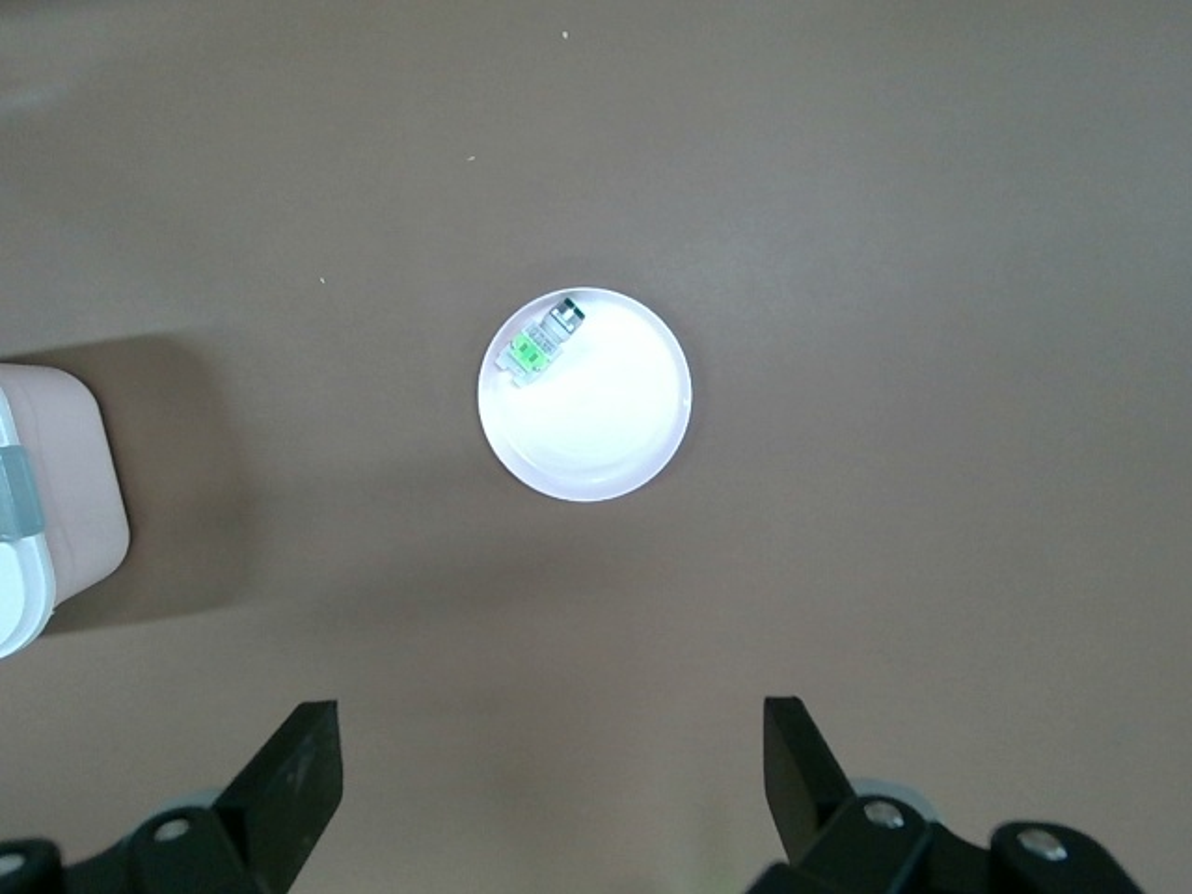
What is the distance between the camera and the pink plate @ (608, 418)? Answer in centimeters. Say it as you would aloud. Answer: sixty-four centimetres
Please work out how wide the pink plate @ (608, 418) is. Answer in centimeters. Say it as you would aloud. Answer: nineteen centimetres
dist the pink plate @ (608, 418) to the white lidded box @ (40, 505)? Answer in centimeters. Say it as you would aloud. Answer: forty-four centimetres
